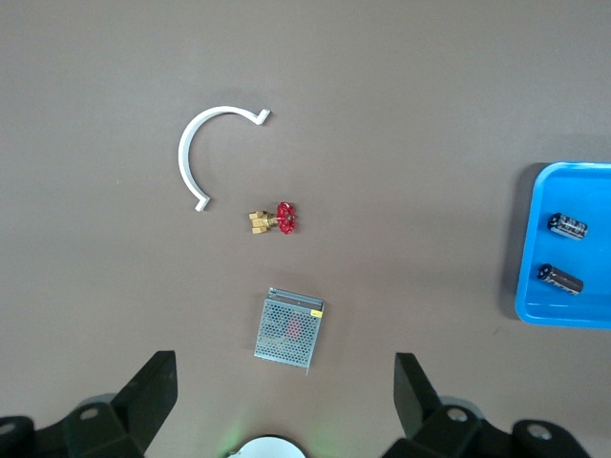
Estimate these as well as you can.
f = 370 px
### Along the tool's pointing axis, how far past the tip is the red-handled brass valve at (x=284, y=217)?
16.7 in

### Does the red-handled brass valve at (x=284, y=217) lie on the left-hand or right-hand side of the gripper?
left

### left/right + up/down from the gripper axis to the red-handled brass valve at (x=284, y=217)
left: 1.1 in; up: 2.0 in

